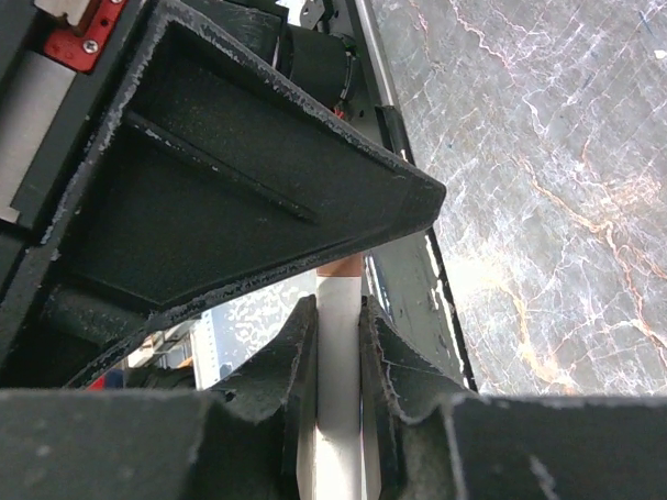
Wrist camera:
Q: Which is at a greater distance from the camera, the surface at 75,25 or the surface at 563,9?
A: The surface at 563,9.
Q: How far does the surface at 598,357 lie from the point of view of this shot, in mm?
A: 234 mm.
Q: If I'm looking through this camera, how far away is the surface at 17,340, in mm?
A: 86 mm.
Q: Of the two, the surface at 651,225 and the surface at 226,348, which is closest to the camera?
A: The surface at 651,225.
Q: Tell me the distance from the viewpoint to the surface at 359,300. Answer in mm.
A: 131 mm.
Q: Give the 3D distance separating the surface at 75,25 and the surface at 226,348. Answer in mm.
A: 609 mm.
